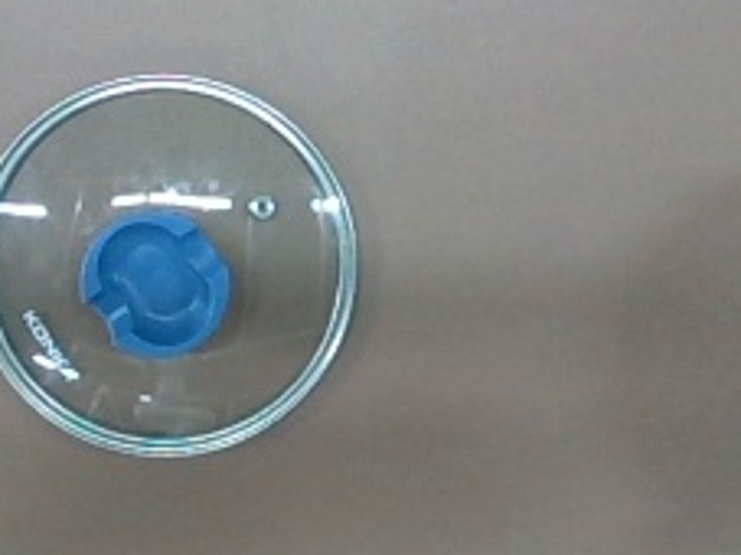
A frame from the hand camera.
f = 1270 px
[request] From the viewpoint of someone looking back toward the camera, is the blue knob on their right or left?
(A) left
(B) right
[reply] (B)
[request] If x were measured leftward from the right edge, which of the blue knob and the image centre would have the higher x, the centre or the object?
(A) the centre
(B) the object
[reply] (B)
